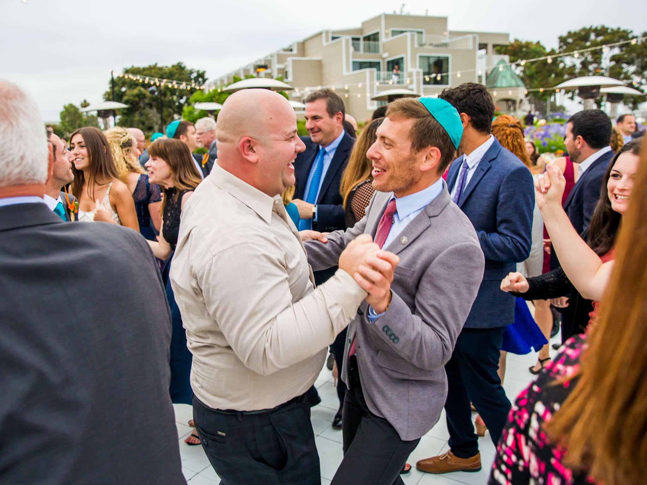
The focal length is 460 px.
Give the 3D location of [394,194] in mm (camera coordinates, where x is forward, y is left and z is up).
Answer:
(1903, -292, 197)

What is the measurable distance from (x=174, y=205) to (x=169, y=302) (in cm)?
71

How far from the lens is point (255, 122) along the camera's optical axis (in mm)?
1521

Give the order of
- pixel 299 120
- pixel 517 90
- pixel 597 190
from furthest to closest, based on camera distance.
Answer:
pixel 517 90 > pixel 299 120 > pixel 597 190

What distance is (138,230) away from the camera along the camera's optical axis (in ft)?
12.7

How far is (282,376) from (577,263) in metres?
1.14

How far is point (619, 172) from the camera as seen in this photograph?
2.08 metres

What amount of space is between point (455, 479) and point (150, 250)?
2.32 metres

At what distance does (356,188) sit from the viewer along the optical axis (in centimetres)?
305

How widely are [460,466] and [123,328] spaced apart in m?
2.39

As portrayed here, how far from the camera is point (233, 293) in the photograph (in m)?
1.29

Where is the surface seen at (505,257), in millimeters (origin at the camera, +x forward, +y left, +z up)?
(2381, -931, -78)

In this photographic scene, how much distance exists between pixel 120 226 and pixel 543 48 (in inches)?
2031

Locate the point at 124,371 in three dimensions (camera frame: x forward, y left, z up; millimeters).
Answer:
(1058, 459, -298)

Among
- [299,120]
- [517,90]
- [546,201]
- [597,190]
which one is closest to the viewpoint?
[546,201]

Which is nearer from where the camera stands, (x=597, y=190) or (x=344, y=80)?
(x=597, y=190)

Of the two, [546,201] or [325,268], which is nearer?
[546,201]

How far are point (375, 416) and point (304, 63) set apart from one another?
39.4 m

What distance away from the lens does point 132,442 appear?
1074 mm

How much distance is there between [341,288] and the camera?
51.8 inches

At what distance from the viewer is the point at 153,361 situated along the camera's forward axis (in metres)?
1.15

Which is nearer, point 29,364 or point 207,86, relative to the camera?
point 29,364

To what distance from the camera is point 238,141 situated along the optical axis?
154 centimetres
